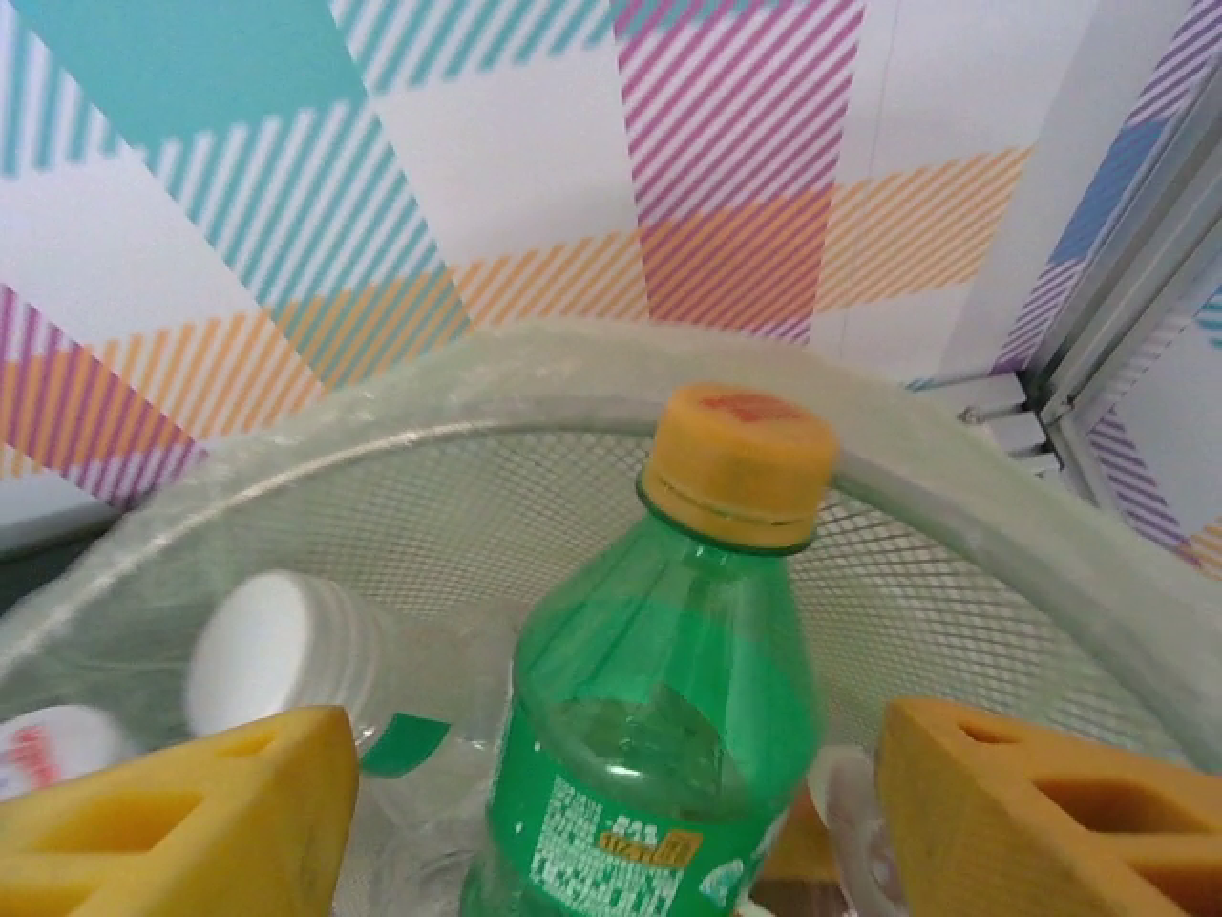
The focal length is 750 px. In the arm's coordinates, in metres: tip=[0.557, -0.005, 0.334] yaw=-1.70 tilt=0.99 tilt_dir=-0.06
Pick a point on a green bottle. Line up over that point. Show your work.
Green bottle: at (659, 726)
Where the gripper would land: (634, 780)
Gap right in the image ~ 0.004 m
Gap up in the image ~ 0.008 m
Image right, in the arm's axes = (cos(yaw), sin(yaw)) = (cos(-1.70), sin(-1.70)) = (-0.129, -0.992)
Image up, in the arm's axes = (-sin(yaw), cos(yaw)) = (0.992, -0.129)
Move = gap right * image right + gap up * image up = 0.004 * (-0.129, -0.992) + 0.008 * (0.992, -0.129) = (0.007, -0.005) m
Goal = tip + move = (0.557, -0.005) + (0.007, -0.005) = (0.564, -0.010) m
Distance to move = sqrt(0.007**2 + (-0.005)**2) = 0.009 m
Lined up already (within 0.02 m)? 0.009 < 0.02, so yes
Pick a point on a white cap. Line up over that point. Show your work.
White cap: at (277, 660)
Where the gripper would land: (634, 780)
Gap right in the image ~ -0.075 m
Gap up in the image ~ 0.026 m
Image right, in the arm's axes = (cos(yaw), sin(yaw)) = (cos(-1.70), sin(-1.70)) = (-0.129, -0.992)
Image up, in the arm's axes = (-sin(yaw), cos(yaw)) = (0.992, -0.129)
Move = gap right * image right + gap up * image up = -0.075 * (-0.129, -0.992) + 0.026 * (0.992, -0.129) = (0.035, 0.071) m
Goal = tip + move = (0.557, -0.005) + (0.035, 0.071) = (0.592, 0.066) m
Distance to move = sqrt(0.035**2 + 0.071**2) = 0.079 m
Lined up already (within 0.02 m)? 0.079 >= 0.02, so no
